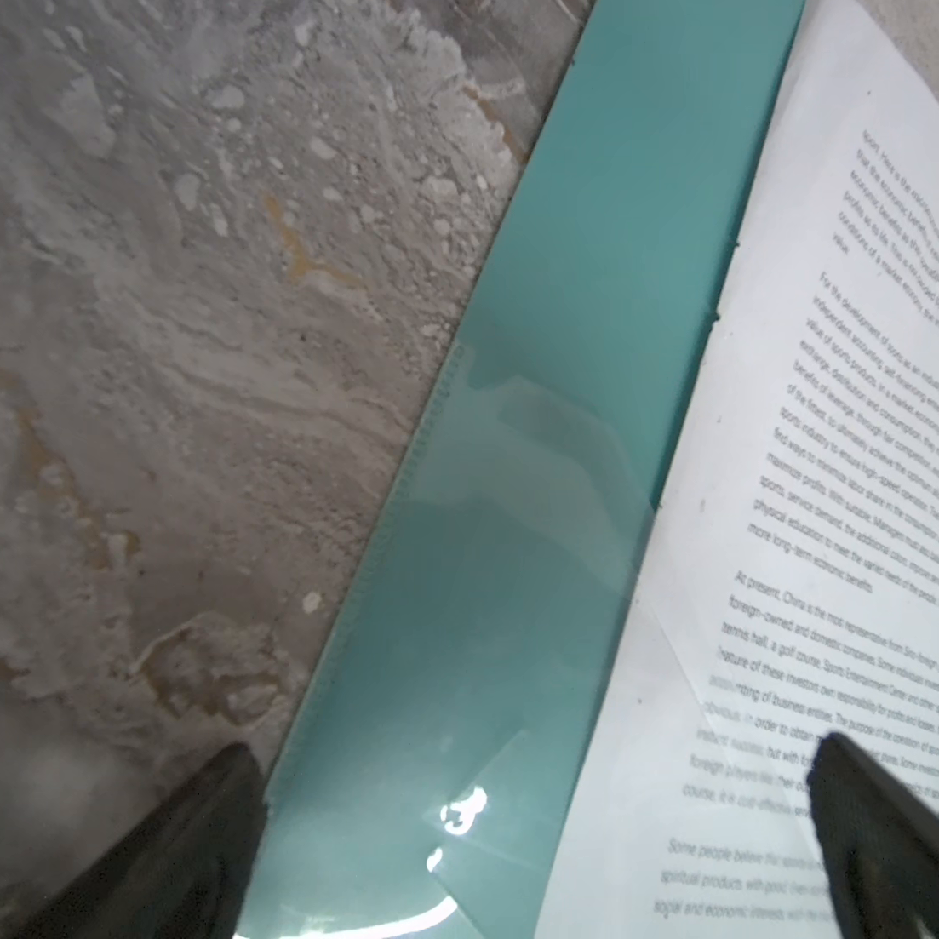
Question: left or right for the teal cover at pixel (433, 752)
A. left
B. right
Answer: A

Question: How far must you still advance to be level with the teal cover at pixel (433, 752)?
Answer: 1.4 cm

